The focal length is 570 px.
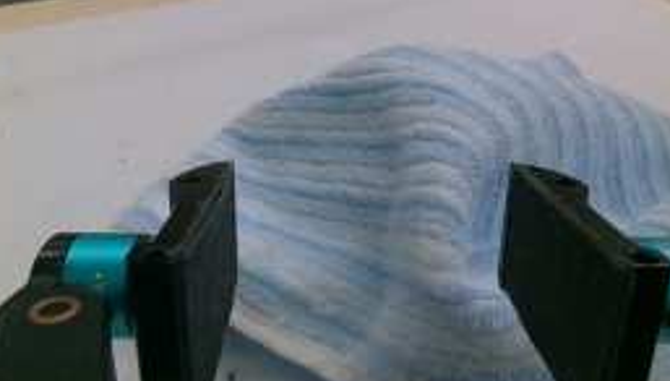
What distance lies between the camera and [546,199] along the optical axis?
3.50 inches

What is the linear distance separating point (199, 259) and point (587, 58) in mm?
357

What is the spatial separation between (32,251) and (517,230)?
162mm

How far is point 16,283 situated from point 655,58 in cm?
39.9

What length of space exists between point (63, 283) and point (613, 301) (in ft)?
0.23

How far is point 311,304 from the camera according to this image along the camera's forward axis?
0.468 feet

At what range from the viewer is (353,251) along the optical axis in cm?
15.0

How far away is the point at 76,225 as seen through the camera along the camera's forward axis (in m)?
0.20

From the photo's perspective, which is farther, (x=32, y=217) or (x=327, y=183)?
(x=32, y=217)

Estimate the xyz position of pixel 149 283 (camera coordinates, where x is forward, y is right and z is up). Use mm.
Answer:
(69, -23, -11)

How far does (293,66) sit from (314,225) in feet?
0.55

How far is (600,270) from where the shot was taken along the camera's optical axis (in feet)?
0.24

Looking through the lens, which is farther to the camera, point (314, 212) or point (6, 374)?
point (314, 212)

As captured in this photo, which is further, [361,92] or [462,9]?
[462,9]

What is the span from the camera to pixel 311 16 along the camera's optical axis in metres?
0.36

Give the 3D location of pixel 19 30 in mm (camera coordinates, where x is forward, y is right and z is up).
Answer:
(299, -173, 88)

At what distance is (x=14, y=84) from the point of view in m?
0.26

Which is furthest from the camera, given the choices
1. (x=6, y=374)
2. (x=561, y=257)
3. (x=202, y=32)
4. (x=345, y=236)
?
(x=202, y=32)

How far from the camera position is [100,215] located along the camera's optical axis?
0.20 m

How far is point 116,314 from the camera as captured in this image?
7.4 centimetres

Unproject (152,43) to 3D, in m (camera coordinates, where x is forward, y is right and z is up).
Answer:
(0.307, -0.101, 0.082)

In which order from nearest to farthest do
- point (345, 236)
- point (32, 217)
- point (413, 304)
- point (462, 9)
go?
point (413, 304)
point (345, 236)
point (32, 217)
point (462, 9)
